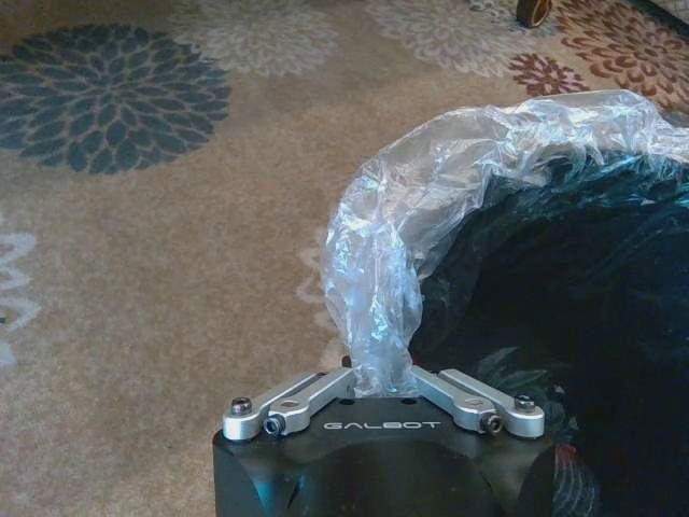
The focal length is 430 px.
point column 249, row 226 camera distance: 0.607 meters.
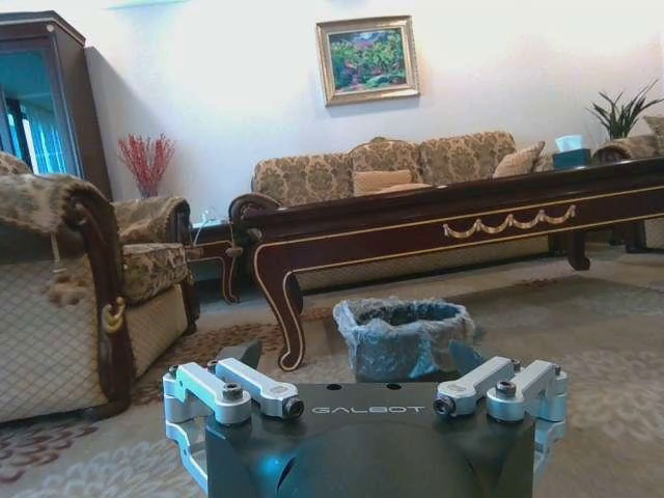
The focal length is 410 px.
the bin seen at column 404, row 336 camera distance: 0.661 meters.
